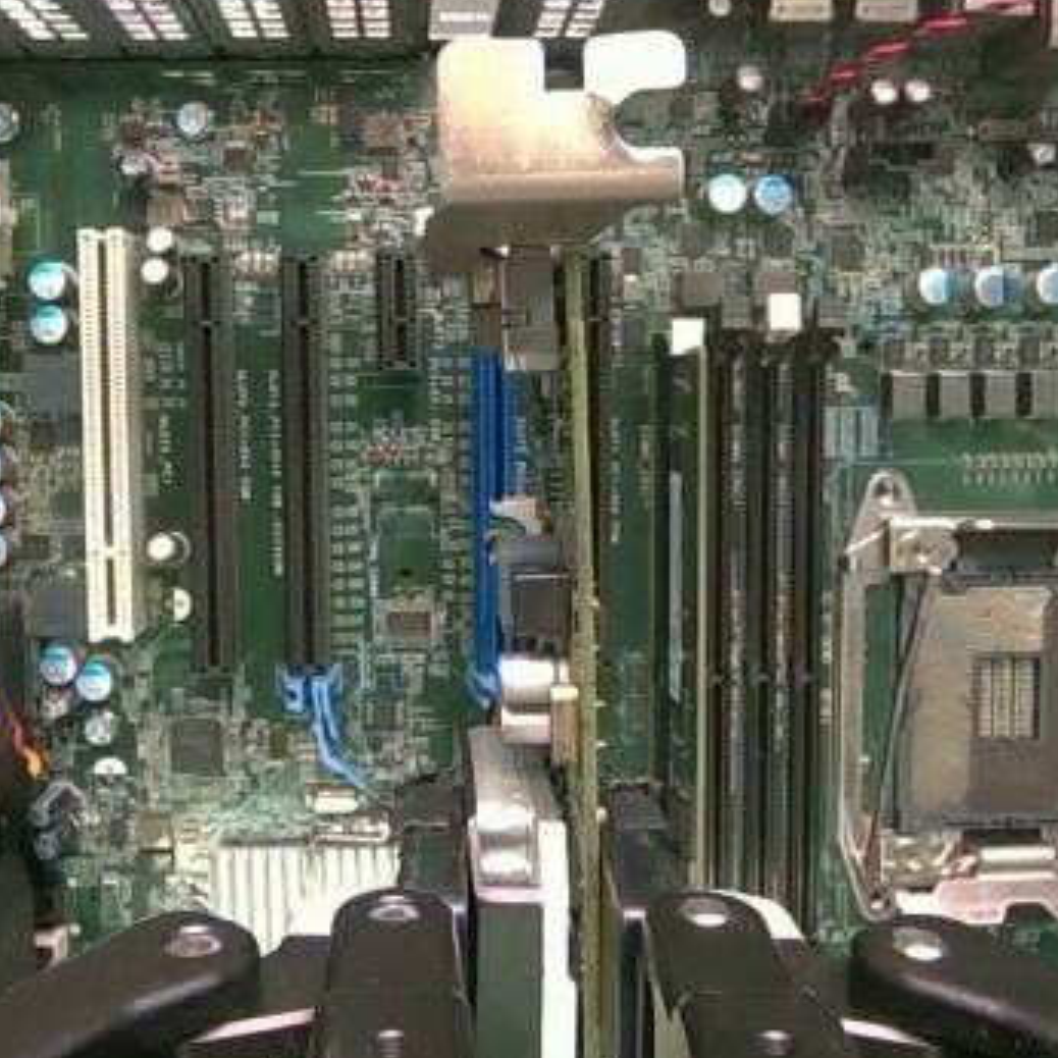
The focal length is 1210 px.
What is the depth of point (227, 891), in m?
0.262
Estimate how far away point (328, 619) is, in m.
0.263
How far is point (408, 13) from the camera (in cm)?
23.3
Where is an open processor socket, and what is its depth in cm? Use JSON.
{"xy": [1004, 689], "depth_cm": 27.0}
